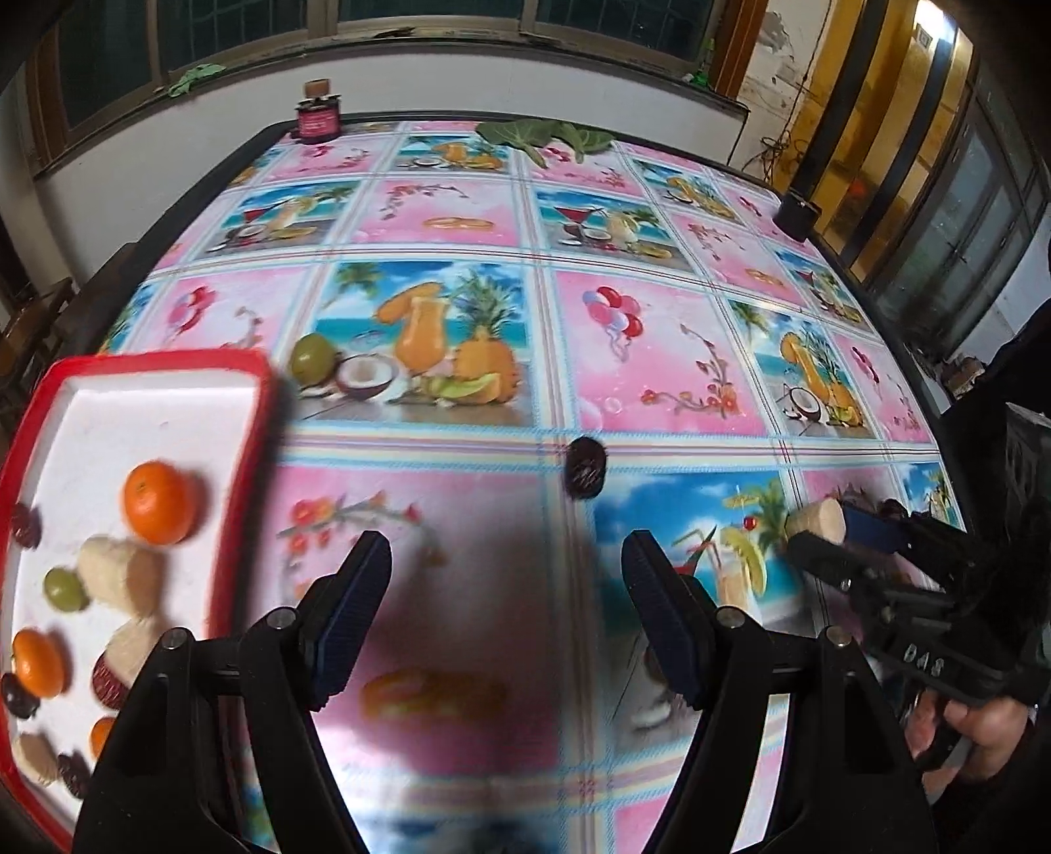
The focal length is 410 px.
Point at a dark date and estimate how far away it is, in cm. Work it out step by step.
Position in the image: (585, 467)
Edge pixels: (581, 500), (588, 437)
Apparent size = sqrt((588 - 581)^2 + (500 - 437)^2) = 63 px
Physical size: about 2.8 cm
Depth = focal length * physical size / apparent size = 410 * 2.8 / 63 = 18.2 cm
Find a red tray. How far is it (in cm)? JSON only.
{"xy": [244, 447], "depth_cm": 13.6}
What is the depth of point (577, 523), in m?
0.169
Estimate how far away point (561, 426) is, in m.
0.195
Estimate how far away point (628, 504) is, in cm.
17.7
